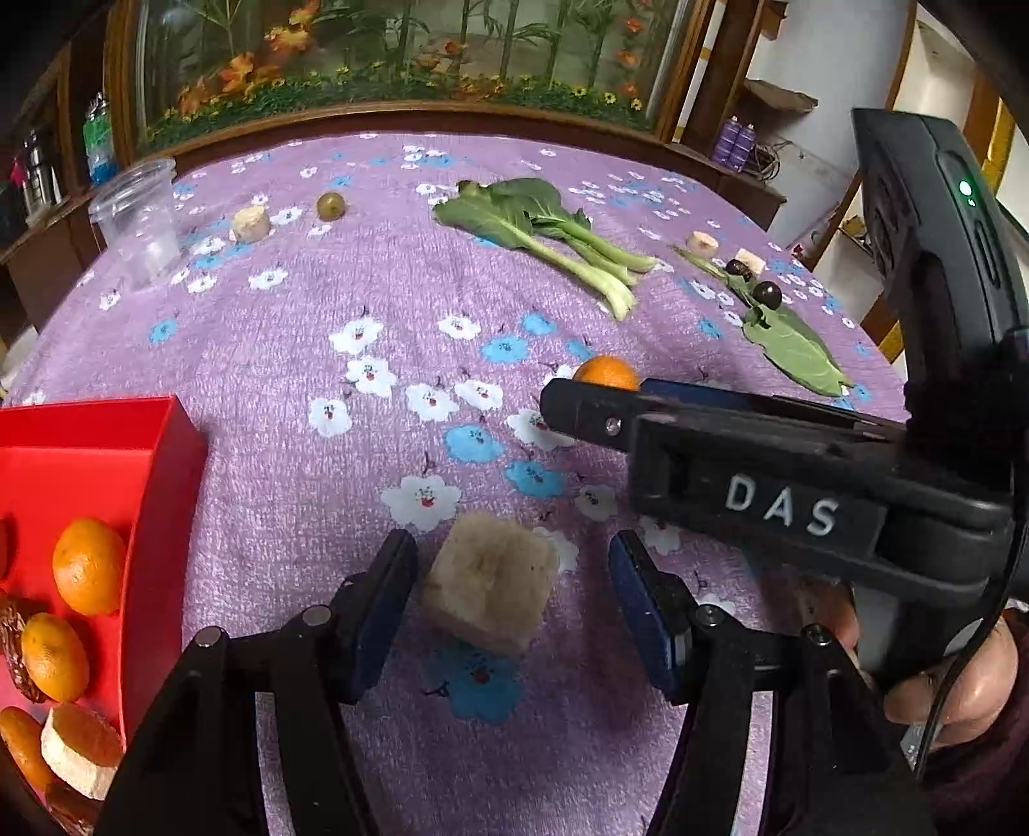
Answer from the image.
Input: Quick one: is the pale tan banana chunk under 2 cm wide? True or false?
Output: False.
Input: Range to the pale tan banana chunk in centimeters? Just the number.
Output: 10.3
